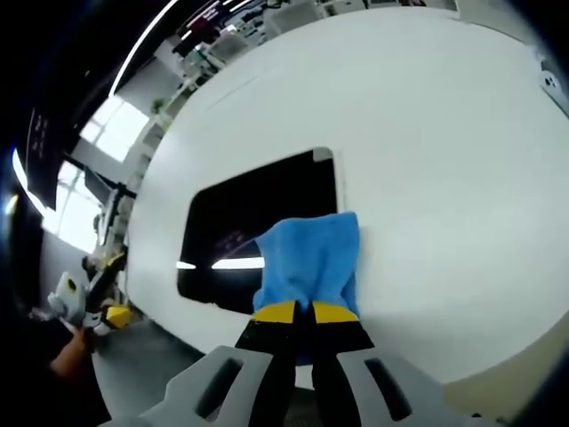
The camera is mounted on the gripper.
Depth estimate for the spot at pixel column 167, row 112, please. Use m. 2.68 meters.
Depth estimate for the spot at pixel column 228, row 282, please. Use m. 0.18 meters.
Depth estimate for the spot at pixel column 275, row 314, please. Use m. 0.09 meters.
